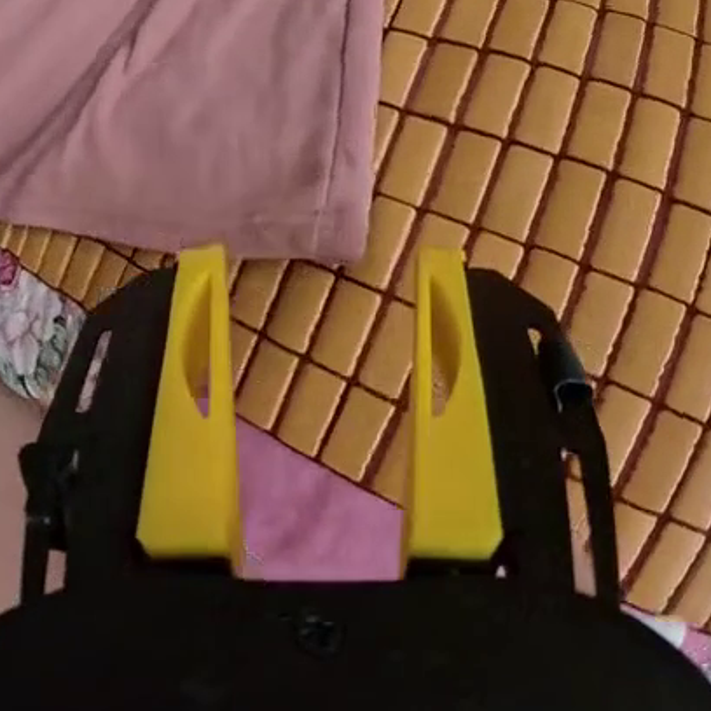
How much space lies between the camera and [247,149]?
0.207 m

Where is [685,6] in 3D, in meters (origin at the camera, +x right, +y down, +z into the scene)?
(0.146, -0.137, 0.143)

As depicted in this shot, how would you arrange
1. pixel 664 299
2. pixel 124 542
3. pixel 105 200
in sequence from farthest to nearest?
pixel 105 200 → pixel 664 299 → pixel 124 542

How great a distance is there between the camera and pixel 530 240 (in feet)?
0.566

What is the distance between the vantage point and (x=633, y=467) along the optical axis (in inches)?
6.52

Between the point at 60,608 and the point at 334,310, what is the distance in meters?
0.158

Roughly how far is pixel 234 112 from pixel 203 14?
0.225ft

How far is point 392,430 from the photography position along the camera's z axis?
19.2 cm

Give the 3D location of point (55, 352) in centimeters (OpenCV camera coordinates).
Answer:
(-17.6, 0.5, 25.6)

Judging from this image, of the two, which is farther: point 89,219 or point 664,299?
point 89,219

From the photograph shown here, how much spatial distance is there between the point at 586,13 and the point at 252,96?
0.158m

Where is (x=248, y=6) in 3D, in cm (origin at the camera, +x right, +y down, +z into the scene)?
(-5.4, -17.7, 20.2)

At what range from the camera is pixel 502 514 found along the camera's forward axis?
69 mm

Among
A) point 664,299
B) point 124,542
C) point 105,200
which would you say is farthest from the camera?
point 105,200

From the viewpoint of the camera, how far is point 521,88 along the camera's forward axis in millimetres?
169

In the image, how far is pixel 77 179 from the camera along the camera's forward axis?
0.239 m

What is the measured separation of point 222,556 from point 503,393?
2.01 inches

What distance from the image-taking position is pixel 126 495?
6.7 cm

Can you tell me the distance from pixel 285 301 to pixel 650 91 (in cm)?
17.5

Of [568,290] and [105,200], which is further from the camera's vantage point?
[105,200]

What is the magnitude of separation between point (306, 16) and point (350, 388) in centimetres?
17.5

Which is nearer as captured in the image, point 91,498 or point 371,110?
point 91,498

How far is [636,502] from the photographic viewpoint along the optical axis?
165mm
